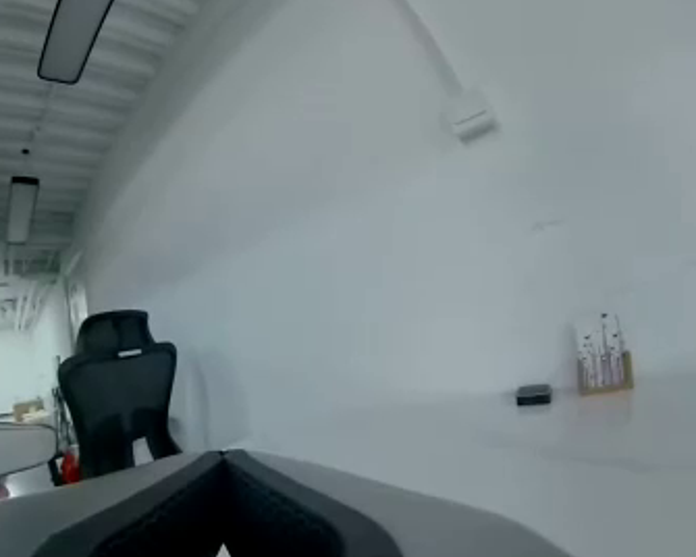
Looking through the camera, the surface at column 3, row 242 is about 1976 millimeters away.
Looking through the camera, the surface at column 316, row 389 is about 873 millimeters away.
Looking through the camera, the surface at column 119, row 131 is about 1614 millimeters away.
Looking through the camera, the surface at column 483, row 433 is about 515 millimeters away.
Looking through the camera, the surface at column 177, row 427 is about 1271 millimeters away.
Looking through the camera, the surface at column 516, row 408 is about 565 millimeters away.
